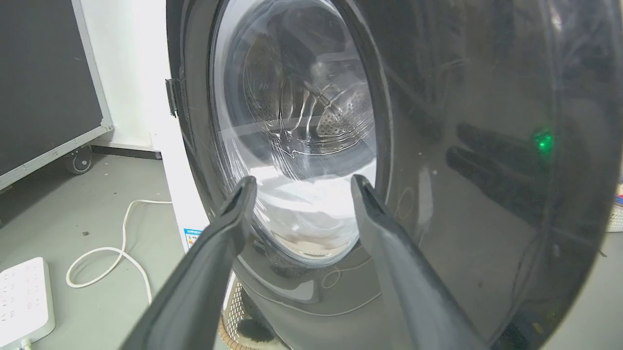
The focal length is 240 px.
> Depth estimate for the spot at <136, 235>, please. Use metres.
0.731m
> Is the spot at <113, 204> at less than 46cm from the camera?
No
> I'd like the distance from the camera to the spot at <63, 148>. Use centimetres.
86.3cm
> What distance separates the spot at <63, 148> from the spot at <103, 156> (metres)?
0.300m
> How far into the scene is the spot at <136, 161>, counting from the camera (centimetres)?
112.8cm
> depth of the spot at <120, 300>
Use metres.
0.553m
